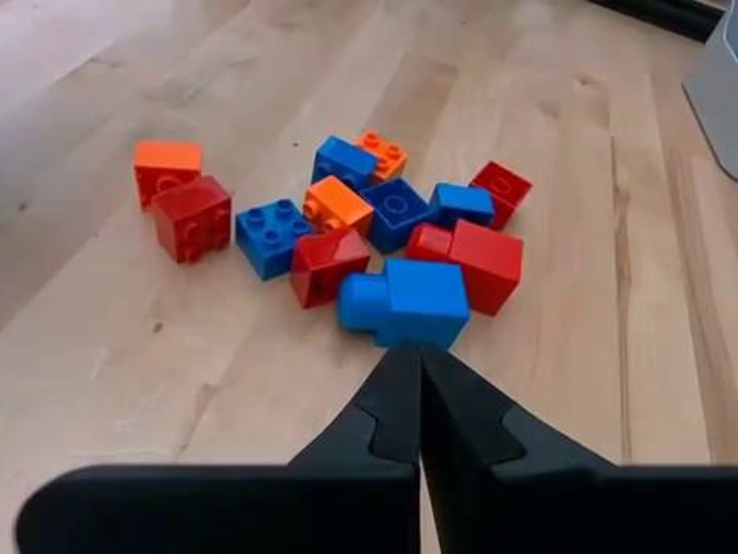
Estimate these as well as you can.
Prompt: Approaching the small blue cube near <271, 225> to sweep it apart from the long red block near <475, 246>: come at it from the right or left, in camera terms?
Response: Right

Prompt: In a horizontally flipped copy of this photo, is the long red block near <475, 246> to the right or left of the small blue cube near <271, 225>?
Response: Left

